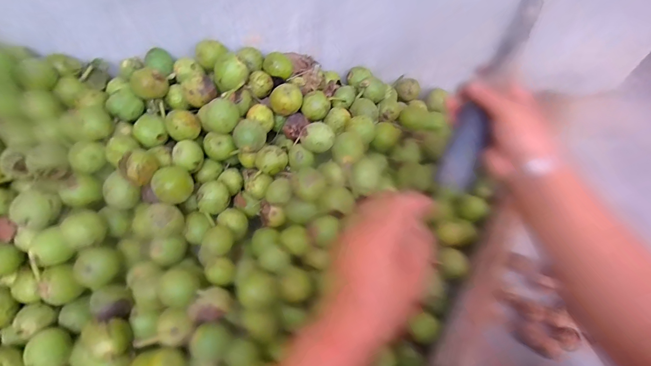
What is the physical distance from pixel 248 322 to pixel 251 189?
17.2 cm

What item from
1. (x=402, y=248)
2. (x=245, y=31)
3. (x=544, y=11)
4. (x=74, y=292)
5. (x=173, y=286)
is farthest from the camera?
(x=544, y=11)

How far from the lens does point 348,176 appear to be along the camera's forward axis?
457 millimetres

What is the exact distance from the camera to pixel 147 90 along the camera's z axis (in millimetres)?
458

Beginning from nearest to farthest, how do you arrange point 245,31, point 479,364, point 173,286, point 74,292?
1. point 173,286
2. point 74,292
3. point 479,364
4. point 245,31

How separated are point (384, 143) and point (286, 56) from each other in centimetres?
22.3

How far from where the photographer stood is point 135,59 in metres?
0.504

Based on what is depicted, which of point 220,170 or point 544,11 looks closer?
point 220,170

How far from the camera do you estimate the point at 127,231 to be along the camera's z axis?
42.7cm

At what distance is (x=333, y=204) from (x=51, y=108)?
0.419 meters

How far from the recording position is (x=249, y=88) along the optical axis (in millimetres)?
486

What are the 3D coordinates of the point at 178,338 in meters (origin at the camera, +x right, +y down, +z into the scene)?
(-0.173, 0.182, 0.376)

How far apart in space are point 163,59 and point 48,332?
39.7 cm

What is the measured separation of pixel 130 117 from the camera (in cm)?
46.2

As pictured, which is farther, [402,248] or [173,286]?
[173,286]

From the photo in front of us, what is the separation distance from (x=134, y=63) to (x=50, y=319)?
37.1cm

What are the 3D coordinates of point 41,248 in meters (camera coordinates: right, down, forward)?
(-0.342, 0.078, 0.387)

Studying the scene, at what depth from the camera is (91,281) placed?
1.231 ft

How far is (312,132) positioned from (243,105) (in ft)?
0.387

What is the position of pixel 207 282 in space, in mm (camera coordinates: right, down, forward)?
(-146, 123, 396)

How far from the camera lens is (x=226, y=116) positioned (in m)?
0.429

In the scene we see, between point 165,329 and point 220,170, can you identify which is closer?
point 165,329

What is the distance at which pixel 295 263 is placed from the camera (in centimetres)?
41.1
